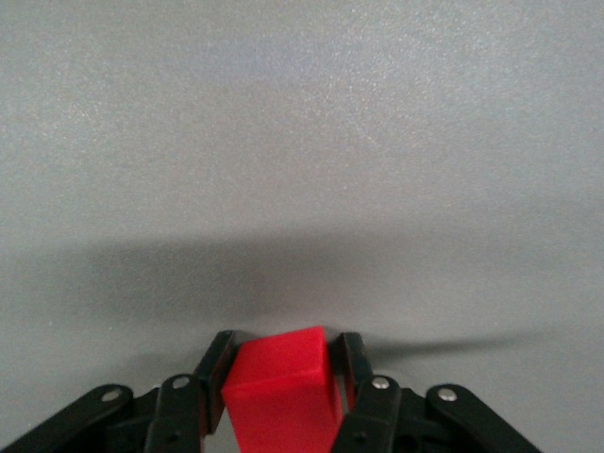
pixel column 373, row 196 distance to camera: 0.142 meters
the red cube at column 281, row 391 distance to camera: 0.116 meters
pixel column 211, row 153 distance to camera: 0.141 meters
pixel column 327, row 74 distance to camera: 0.137 meters
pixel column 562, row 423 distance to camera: 0.153 meters
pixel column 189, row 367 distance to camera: 0.152 meters
